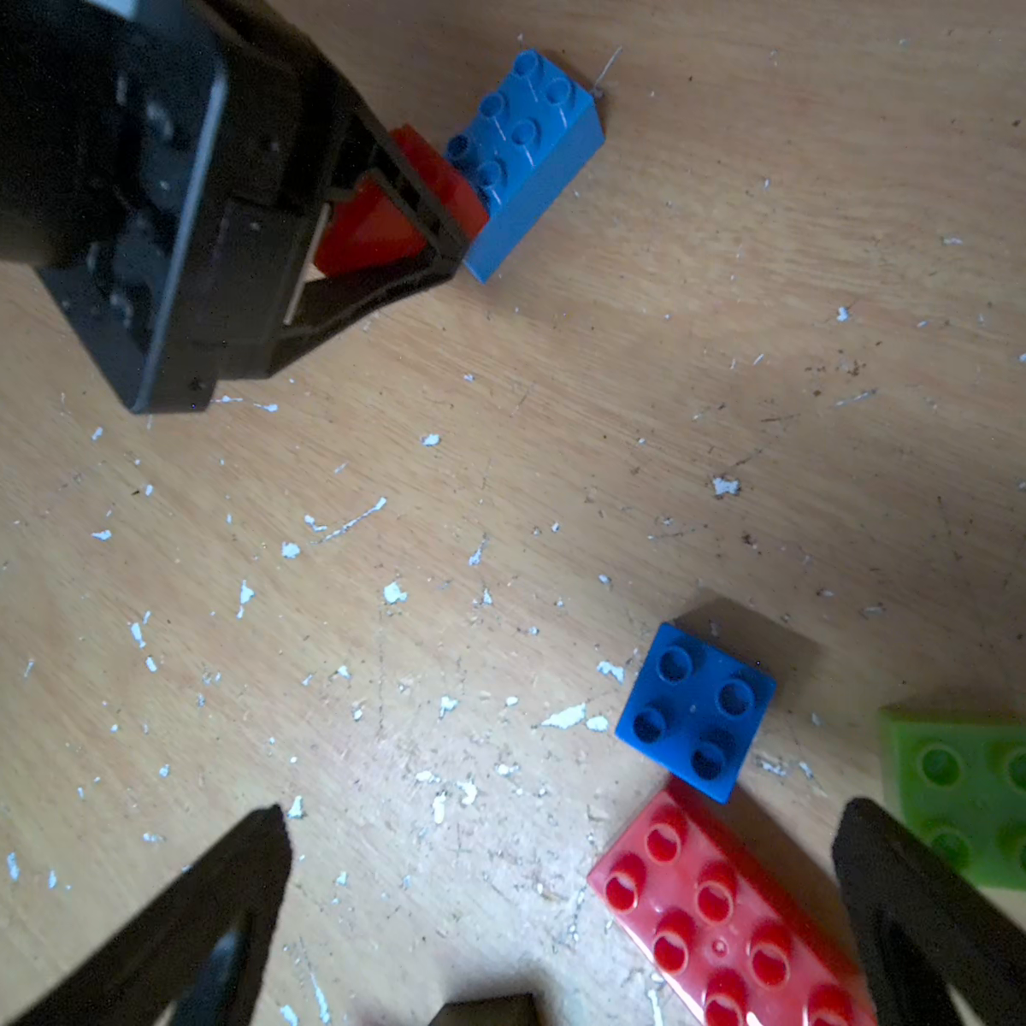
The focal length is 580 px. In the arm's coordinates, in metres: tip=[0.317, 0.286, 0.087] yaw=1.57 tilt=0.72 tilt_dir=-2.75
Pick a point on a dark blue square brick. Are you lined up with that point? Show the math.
Dark blue square brick: at (693, 709)
Spot straight below the gripper: (633, 746)
Offset right in the picture ~ 0.019 m
Offset up in the picture ~ 0.013 m
Picture right, in the arm's axes = (cos(yaw), sin(yaw)) = (cos(1.57), sin(1.57)) = (0.001, 1.000)
Picture up, in the arm's axes = (-sin(yaw), cos(yaw)) = (-1.000, 0.001)
Move = offset right * picture right + offset up * picture up = 0.019 * (0.001, 1.000) + 0.013 * (-1.000, 0.001) = (-0.013, 0.019) m
Goal = tip + move = (0.317, 0.286) + (-0.013, 0.019) = (0.304, 0.305) m
Distance to move = sqrt((-0.013)**2 + 0.019**2) = 0.023 m
Lined up (within 0.02 m)? 0.023 >= 0.02, so no
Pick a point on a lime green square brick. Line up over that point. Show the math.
Lime green square brick: at (980, 798)
Spot straight below the gripper: (633, 746)
Offset right in the picture ~ 0.079 m
Offset up in the picture ~ -0.002 m
Picture right, in the arm's axes = (cos(yaw), sin(yaw)) = (cos(1.57), sin(1.57)) = (0.001, 1.000)
Picture up, in the arm's axes = (-sin(yaw), cos(yaw)) = (-1.000, 0.001)
Move = offset right * picture right + offset up * picture up = 0.079 * (0.001, 1.000) + (-0.002) * (-1.000, 0.001) = (0.002, 0.079) m
Goal = tip + move = (0.317, 0.286) + (0.002, 0.079) = (0.319, 0.365) m
Distance to move = sqrt(0.002**2 + 0.079**2) = 0.079 m
Lined up before moving (within 0.02 m)? 0.079 >= 0.02, so no
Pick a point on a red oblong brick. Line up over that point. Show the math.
Red oblong brick: at (730, 915)
Spot straight below the gripper: (633, 746)
Offset right in the picture ~ 0.026 m
Offset up in the picture ~ -0.030 m
Picture right, in the arm's axes = (cos(yaw), sin(yaw)) = (cos(1.57), sin(1.57)) = (0.001, 1.000)
Picture up, in the arm's axes = (-sin(yaw), cos(yaw)) = (-1.000, 0.001)
Move = offset right * picture right + offset up * picture up = 0.026 * (0.001, 1.000) + (-0.030) * (-1.000, 0.001) = (0.030, 0.026) m
Goal = tip + move = (0.317, 0.286) + (0.030, 0.026) = (0.347, 0.312) m
Distance to move = sqrt(0.030**2 + 0.026**2) = 0.040 m
Lined up before moving (within 0.02 m)? 0.040 >= 0.02, so no
